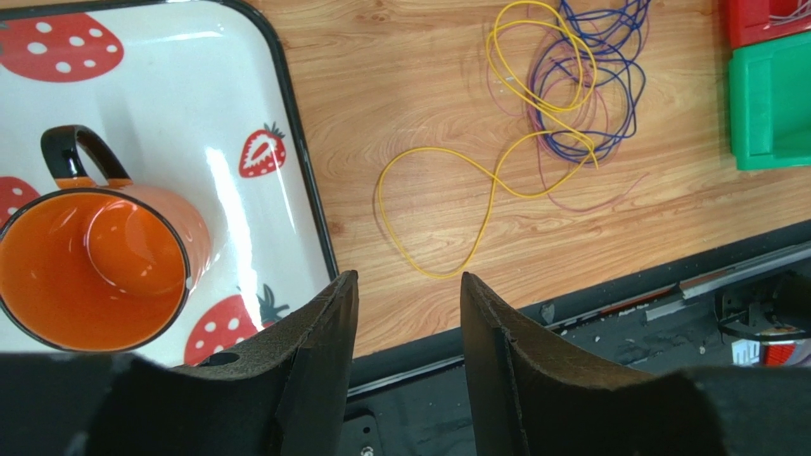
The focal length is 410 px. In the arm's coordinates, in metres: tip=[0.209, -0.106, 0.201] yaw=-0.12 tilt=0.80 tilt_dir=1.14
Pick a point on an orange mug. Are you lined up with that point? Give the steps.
Orange mug: pixel (90, 267)
Spot straight below the gripper: (340, 225)
Gap right in the picture ≈ -0.169 m
Gap up in the picture ≈ -0.021 m
Picture right, in the arm's axes = (cos(yaw), sin(yaw)) = (cos(-0.12), sin(-0.12)) = (0.993, -0.120)
Picture up, in the arm's axes = (-sin(yaw), cos(yaw)) = (0.120, 0.993)
Move = gap right × picture right + gap up × picture up = -0.169 × (0.993, -0.120) + (-0.021) × (0.120, 0.993) = (-0.170, -0.001) m
New position = tip + move = (0.209, -0.106) + (-0.170, -0.001) = (0.039, -0.107) m
Distance to move = √((-0.170)² + (-0.001)²) = 0.170 m
Lined up (within 0.02 m)? 0.170 ≥ 0.02, so no
